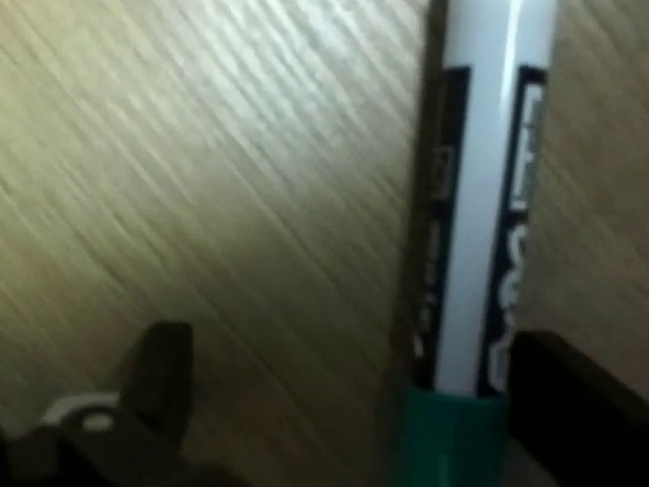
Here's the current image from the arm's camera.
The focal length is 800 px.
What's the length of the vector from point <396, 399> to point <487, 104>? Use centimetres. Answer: ~6.1 centimetres
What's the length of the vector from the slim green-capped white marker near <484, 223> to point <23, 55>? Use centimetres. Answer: ~9.3 centimetres
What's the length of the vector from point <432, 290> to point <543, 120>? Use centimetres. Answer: ~3.7 centimetres
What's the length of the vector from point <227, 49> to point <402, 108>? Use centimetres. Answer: ~3.6 centimetres
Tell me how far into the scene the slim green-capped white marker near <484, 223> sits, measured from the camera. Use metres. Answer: ~0.155 metres
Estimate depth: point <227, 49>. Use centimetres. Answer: ~15.9 centimetres
